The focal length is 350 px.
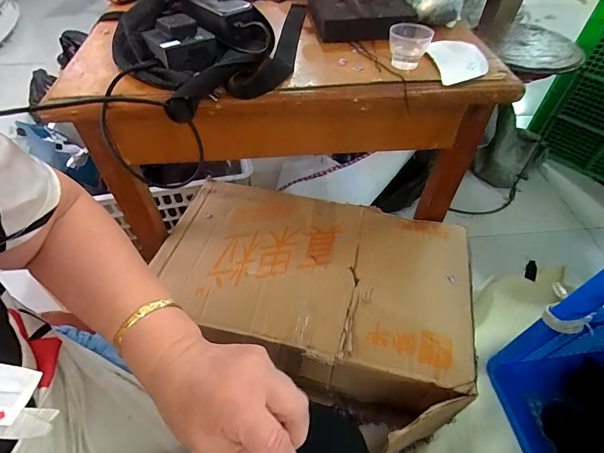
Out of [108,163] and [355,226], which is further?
[355,226]

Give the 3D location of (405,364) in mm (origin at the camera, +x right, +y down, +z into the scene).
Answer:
(155, 207, 526)

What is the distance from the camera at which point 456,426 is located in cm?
69.9

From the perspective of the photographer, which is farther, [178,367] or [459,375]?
[459,375]

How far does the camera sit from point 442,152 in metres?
0.588

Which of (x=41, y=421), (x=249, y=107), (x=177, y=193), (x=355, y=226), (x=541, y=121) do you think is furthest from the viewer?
(x=541, y=121)

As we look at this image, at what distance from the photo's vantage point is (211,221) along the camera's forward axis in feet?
2.227

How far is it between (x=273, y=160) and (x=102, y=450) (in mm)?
932

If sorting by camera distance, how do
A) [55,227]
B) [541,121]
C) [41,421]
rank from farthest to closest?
[541,121] > [55,227] > [41,421]

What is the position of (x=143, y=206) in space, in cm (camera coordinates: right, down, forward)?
(-26.8, -3.4, 59.2)

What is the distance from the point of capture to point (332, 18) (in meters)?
0.529

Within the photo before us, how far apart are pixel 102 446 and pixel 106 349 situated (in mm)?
105

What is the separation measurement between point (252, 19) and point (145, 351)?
42.9cm

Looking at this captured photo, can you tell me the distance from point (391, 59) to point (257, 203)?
14.15 inches

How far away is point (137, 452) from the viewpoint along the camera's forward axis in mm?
303

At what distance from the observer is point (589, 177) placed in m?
1.252

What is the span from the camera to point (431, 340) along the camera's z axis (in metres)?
0.526

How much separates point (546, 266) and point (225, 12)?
3.270 ft

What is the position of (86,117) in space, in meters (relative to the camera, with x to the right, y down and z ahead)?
(-0.272, -0.137, 0.441)

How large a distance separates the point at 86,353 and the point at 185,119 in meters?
0.276

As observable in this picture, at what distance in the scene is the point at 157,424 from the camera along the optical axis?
31.4cm

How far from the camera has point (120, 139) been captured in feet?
1.641

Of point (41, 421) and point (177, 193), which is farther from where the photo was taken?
point (177, 193)
